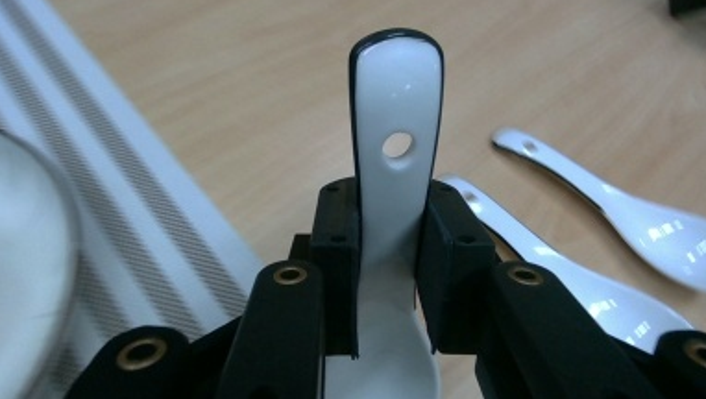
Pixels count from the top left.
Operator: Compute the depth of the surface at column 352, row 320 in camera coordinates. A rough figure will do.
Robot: Approximately 8 cm
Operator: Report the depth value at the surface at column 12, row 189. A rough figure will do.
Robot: Approximately 18 cm
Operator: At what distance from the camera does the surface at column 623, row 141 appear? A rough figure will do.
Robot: Approximately 24 cm
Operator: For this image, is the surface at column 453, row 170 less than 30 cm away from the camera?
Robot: Yes
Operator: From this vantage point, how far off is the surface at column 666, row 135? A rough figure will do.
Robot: Approximately 25 cm
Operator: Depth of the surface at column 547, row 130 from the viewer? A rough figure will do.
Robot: Approximately 24 cm
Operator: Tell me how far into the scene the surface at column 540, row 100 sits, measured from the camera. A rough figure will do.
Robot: Approximately 25 cm
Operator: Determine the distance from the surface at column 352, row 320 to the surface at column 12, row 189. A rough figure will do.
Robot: Approximately 18 cm
